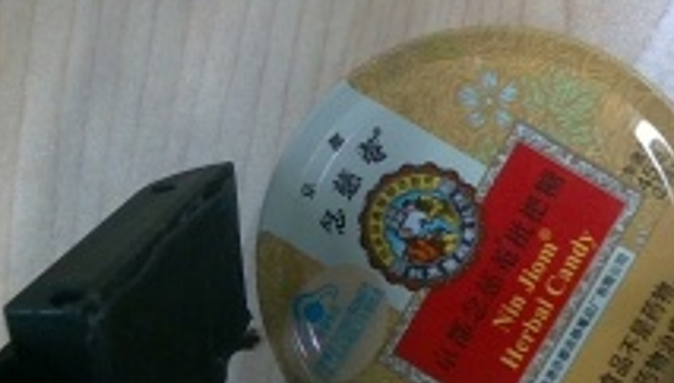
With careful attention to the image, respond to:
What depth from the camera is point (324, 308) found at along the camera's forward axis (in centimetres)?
8.8

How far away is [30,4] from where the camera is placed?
0.139 meters

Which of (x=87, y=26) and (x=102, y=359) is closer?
(x=102, y=359)

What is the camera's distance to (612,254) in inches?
3.10

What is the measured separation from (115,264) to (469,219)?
1.56 inches

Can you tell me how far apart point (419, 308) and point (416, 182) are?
0.016m

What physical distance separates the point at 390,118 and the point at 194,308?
0.106 ft

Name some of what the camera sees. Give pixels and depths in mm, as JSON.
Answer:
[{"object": "round gold candy tin", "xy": [498, 264], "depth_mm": 82}]

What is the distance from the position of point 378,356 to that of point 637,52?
0.071 metres

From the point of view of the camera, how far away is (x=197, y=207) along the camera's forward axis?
0.088 metres

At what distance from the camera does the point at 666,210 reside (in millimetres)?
77

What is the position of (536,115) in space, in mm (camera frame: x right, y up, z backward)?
(24, 9, -80)

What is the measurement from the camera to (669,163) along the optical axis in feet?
0.252

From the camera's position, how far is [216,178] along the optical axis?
0.094 meters

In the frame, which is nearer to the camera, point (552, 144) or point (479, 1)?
point (552, 144)

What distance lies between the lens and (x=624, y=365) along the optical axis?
0.089m

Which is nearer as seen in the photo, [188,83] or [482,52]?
[482,52]

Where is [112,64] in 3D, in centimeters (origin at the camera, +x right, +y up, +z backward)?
(-4.1, 2.4, -13.6)
